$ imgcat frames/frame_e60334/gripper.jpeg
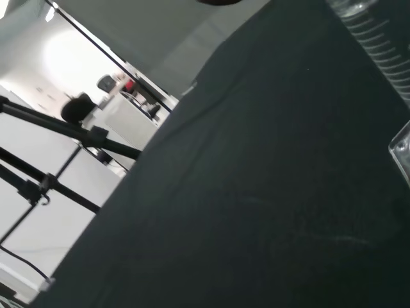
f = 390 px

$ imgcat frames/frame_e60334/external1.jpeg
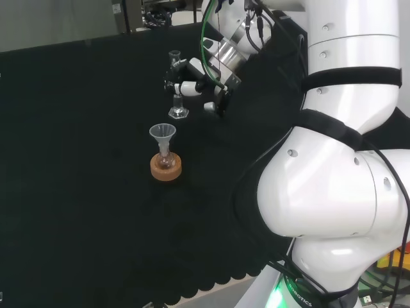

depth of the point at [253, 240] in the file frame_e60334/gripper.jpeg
22 centimetres
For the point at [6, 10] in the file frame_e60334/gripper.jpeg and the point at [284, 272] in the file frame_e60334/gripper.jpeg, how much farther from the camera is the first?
533 centimetres
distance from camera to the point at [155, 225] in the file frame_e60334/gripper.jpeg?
36 centimetres
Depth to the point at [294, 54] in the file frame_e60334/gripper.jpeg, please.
40 centimetres
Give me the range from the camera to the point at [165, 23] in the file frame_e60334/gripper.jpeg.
168 centimetres
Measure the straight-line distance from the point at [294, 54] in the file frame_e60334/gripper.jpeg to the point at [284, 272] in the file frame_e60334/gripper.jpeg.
27 centimetres
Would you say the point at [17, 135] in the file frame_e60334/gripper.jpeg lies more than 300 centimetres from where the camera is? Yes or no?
no
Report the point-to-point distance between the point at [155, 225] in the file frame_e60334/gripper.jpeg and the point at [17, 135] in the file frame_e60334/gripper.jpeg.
183 centimetres
